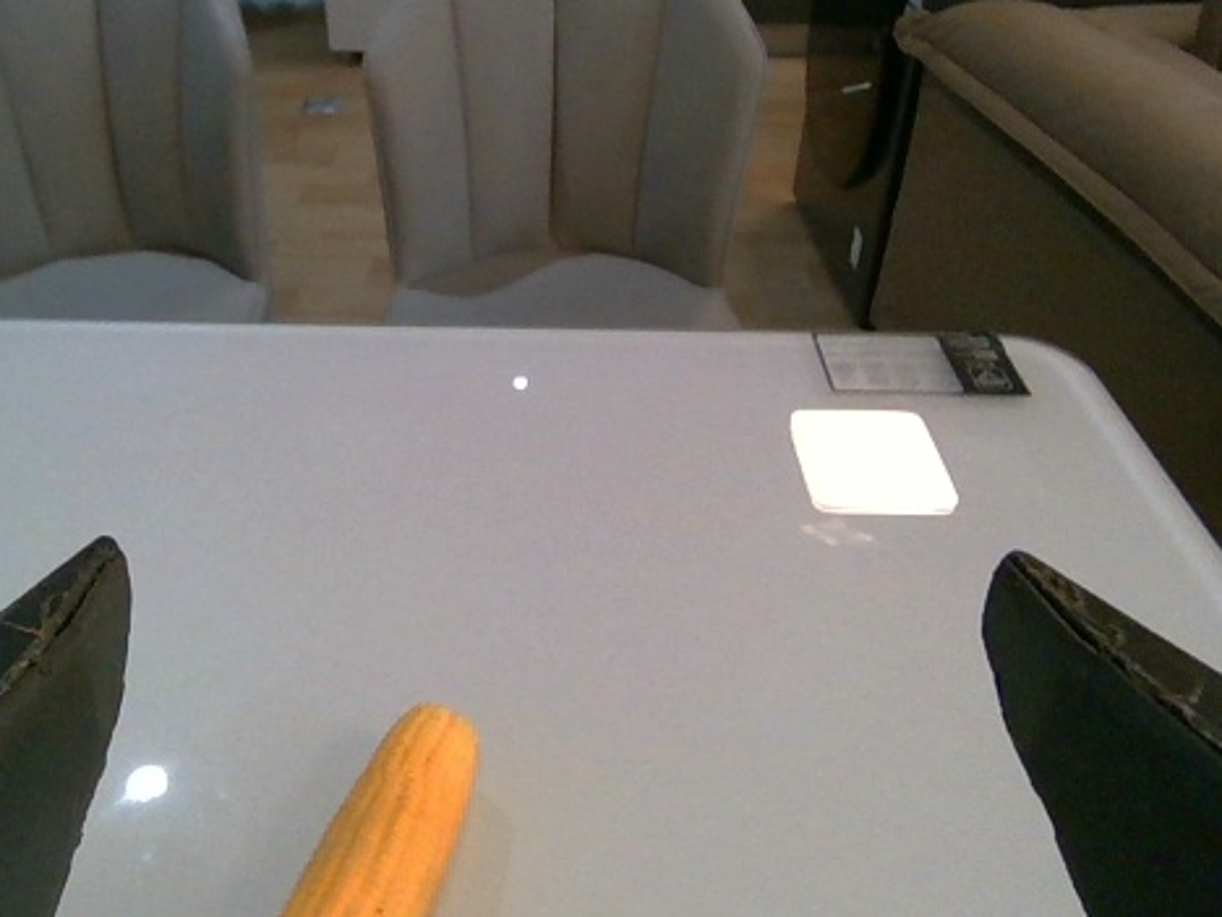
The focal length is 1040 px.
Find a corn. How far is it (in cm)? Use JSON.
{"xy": [372, 842], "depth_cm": 38.4}
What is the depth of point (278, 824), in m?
0.45
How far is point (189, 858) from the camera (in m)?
0.43
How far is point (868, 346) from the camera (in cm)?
77.3
